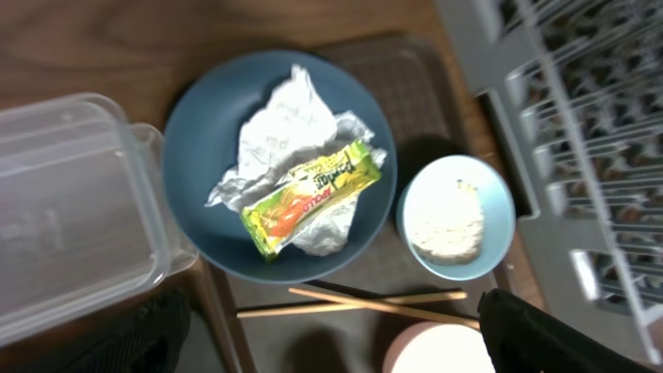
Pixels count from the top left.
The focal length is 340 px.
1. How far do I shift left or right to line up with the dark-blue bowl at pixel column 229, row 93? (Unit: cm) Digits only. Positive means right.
-10
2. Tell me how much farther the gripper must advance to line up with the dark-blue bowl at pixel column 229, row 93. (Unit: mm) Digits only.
243
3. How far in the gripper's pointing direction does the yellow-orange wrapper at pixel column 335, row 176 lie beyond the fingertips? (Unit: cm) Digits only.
22
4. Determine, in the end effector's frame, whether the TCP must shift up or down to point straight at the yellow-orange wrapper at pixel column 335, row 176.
down
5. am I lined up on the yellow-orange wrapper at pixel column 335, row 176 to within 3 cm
no
